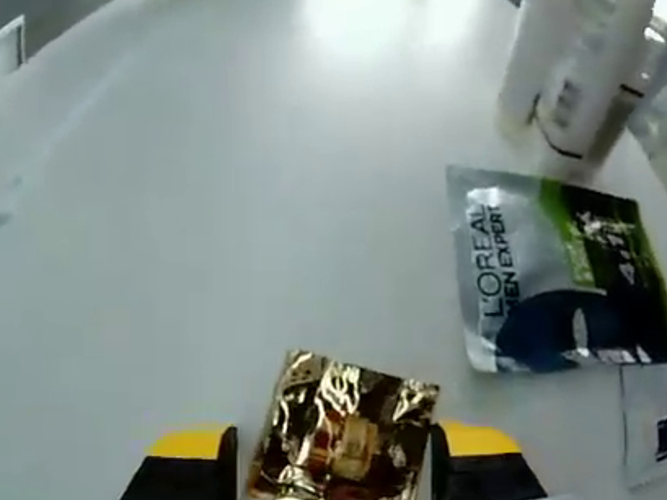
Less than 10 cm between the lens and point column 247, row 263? no
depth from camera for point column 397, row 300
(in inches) 5.8 in
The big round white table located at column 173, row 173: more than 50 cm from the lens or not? no
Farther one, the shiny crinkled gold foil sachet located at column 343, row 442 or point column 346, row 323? point column 346, row 323
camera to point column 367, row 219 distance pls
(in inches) 6.8 in
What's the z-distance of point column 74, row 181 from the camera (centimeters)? 20.6 cm
